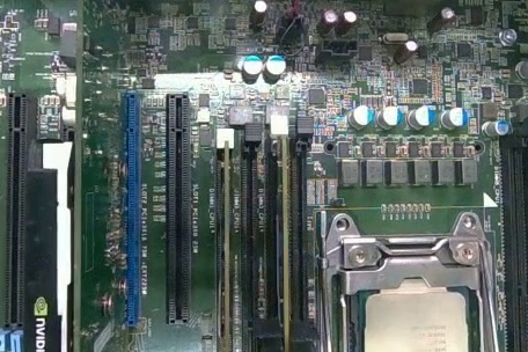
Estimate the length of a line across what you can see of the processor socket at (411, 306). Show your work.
True span ≈ 7.5 cm
Endpoints: (318, 307), (491, 306)
Apparent span = √((491 − 318)² + (307 − 306)²) = 173 px
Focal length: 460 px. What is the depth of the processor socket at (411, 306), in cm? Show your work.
Depth = focal length × true span / apparent span = 460 × 7.5 / 173 = 19.9 cm
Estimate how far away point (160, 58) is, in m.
0.191
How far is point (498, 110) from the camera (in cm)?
20.2
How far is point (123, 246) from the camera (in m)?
0.165
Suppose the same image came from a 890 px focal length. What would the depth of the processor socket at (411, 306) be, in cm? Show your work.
Depth = focal length × true span / apparent span = 890 × 7.5 / 173 = 38.6 cm
